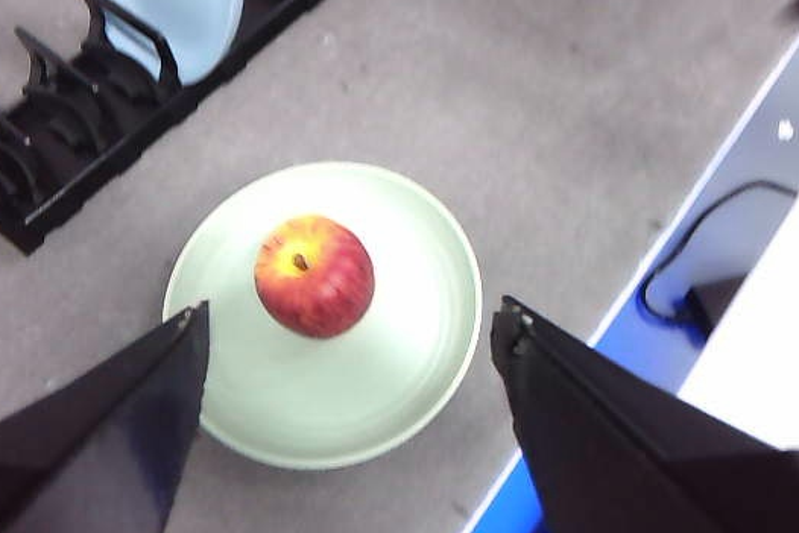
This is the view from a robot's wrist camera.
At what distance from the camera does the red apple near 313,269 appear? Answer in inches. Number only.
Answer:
16.6
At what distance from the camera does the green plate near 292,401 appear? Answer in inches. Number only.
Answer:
16.7
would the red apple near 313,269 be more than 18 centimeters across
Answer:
No.
